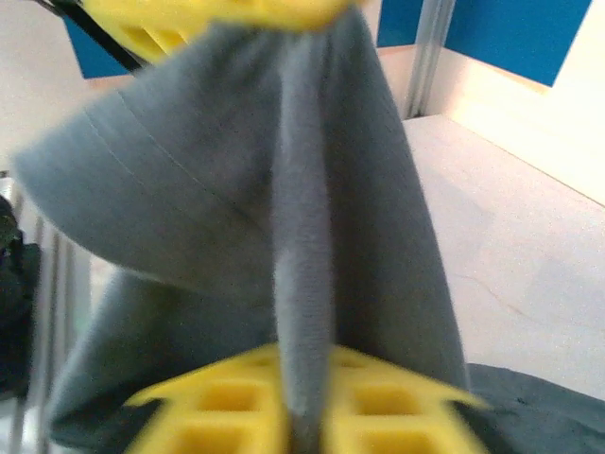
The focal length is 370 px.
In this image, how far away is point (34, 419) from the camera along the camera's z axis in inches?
11.73

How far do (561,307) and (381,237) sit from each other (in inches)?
16.48

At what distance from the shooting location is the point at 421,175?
0.60 m

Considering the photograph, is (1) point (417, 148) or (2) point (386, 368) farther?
(1) point (417, 148)

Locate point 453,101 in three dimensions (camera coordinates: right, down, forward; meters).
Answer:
(0.314, -0.258, 0.760)

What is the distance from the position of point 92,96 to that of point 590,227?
74.8 cm

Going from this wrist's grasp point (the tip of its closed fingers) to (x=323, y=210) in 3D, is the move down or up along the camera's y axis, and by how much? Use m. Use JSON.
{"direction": "up", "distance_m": 0.037}

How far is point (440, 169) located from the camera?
62.0 centimetres

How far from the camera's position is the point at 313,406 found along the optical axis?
0.207ft

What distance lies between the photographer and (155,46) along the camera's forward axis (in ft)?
0.28

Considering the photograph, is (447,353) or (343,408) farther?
(447,353)

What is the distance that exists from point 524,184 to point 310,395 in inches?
25.31

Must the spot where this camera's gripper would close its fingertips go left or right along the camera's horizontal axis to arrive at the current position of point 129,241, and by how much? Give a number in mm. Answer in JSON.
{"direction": "left", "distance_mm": 37}

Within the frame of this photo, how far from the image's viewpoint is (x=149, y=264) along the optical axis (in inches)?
3.21

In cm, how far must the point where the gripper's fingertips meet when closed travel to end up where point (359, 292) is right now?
2.2

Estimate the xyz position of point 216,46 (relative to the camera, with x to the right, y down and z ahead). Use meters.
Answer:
(-0.015, -0.033, 0.067)

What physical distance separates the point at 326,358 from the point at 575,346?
1.347 ft

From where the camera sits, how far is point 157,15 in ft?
0.23

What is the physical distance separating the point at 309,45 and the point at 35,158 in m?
0.06

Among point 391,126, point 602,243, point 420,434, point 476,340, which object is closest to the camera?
point 420,434

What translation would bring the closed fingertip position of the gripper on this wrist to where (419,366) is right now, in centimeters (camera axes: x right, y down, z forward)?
(2.9, 0.3, 0.2)

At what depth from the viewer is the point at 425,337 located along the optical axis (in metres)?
0.09

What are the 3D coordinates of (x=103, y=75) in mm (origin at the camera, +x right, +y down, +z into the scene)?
(-294, -227, 549)

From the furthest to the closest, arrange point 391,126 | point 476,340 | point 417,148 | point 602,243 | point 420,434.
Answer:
1. point 417,148
2. point 602,243
3. point 476,340
4. point 391,126
5. point 420,434

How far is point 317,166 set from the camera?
0.230 feet

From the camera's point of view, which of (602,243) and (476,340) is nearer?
(476,340)
